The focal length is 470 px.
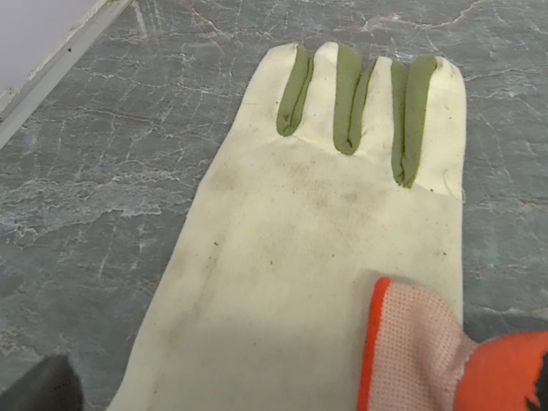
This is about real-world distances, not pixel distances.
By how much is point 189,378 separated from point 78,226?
10.1 cm

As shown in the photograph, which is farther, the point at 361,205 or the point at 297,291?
the point at 361,205

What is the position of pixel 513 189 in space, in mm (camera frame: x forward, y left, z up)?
(244, -128, 9)

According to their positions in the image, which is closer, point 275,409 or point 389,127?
point 275,409

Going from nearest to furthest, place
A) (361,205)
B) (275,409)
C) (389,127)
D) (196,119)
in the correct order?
(275,409) < (361,205) < (389,127) < (196,119)

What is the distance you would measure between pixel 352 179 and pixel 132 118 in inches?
5.68

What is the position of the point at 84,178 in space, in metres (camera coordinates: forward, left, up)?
(0.266, 0.104, 0.016)

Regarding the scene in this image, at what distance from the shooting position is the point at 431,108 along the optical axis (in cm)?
25.5

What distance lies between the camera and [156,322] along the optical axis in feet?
0.67

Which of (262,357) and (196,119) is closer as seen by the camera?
(262,357)

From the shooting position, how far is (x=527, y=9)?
340 millimetres

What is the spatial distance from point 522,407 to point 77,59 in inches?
12.65

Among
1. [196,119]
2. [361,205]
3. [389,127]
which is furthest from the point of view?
[196,119]

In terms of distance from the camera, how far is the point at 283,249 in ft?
0.72

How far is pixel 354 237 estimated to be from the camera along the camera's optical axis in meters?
0.22

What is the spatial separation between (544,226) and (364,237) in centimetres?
9.3

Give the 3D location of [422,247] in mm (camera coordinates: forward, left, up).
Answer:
(219, -69, -17)

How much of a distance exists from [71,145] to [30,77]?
106mm

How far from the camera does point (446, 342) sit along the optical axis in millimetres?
184

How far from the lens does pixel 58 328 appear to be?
218 millimetres

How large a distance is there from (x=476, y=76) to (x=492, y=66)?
17mm

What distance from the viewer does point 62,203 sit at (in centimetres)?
25.8

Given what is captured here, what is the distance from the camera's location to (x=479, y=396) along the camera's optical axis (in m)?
0.17
